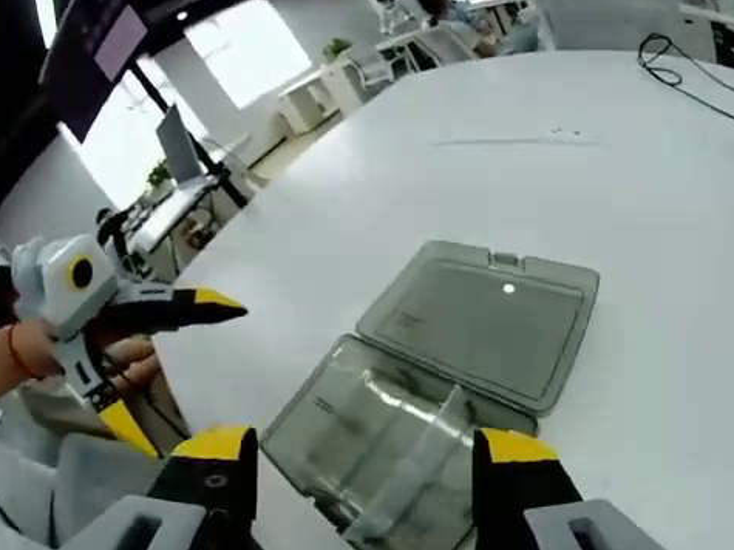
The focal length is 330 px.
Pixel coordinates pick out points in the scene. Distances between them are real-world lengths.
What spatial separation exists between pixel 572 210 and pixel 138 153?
497.9 centimetres

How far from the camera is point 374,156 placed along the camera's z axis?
1.974 feet

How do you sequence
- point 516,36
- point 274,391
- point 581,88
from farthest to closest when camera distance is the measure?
point 516,36, point 581,88, point 274,391

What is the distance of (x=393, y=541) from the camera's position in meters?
0.159

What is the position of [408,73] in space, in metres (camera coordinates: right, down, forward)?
(0.452, -2.198, 3.059)

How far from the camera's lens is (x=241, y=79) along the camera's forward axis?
4232 millimetres

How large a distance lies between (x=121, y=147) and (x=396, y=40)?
3812 millimetres

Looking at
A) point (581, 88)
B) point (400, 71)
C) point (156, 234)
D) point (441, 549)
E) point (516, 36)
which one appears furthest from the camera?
point (400, 71)

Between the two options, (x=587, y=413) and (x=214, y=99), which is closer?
(x=587, y=413)

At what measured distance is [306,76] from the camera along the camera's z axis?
4793 millimetres

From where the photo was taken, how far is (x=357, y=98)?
135.86 inches

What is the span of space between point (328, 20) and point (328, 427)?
6.555m

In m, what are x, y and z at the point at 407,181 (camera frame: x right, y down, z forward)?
(0.060, -0.139, 0.471)

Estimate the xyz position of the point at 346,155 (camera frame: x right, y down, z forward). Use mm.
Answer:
(-44, -265, 689)

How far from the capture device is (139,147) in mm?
3512

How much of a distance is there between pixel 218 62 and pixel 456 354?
218.87 inches

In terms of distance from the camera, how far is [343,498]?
197 millimetres

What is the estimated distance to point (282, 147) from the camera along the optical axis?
476.0cm

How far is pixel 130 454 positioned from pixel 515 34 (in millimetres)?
2391

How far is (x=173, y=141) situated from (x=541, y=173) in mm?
926

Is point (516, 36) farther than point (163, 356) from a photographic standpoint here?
Yes

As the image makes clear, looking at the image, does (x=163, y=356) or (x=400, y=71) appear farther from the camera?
(x=400, y=71)

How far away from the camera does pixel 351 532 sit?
0.447ft
